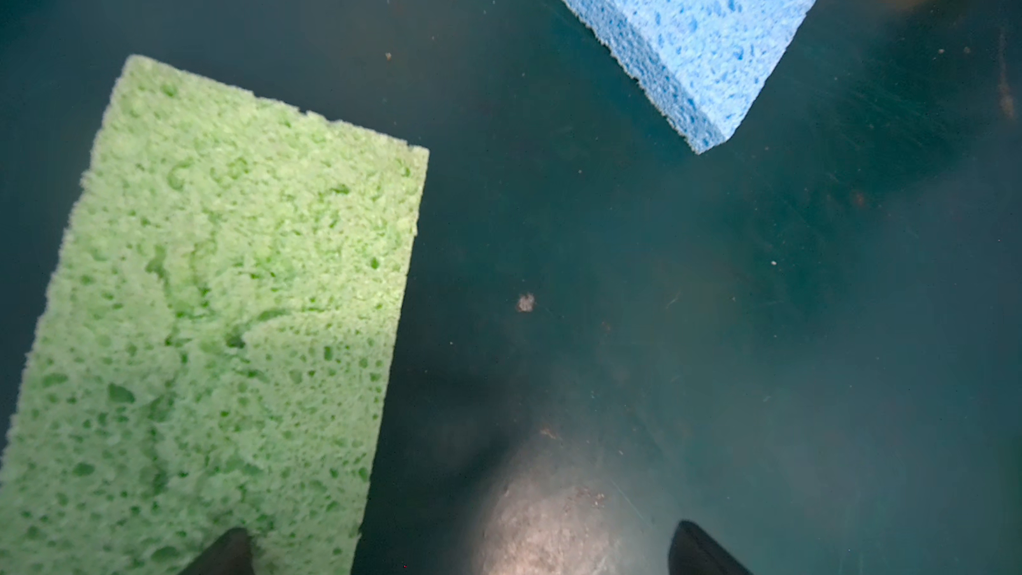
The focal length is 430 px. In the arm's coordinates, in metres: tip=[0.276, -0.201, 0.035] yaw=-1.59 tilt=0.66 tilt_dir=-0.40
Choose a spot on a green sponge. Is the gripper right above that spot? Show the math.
Green sponge: at (207, 339)
Spot straight below the gripper: (429, 500)
Error right in the image: about -0.053 m
Error up in the image: about 0.041 m
Image right, in the arm's axes = (cos(yaw), sin(yaw)) = (cos(-1.59), sin(-1.59)) = (-0.019, -1.000)
Image up, in the arm's axes = (-sin(yaw), cos(yaw)) = (1.000, -0.019)
Move = error right * image right + error up * image up = -0.053 * (-0.019, -1.000) + 0.041 * (1.000, -0.019) = (0.042, 0.052) m
New position = tip + move = (0.276, -0.201) + (0.042, 0.052) = (0.318, -0.149) m
Distance to move = sqrt(0.042^2 + 0.052^2) = 0.067 m
Lined up (within 0.02 m)? 0.067 >= 0.02, so no
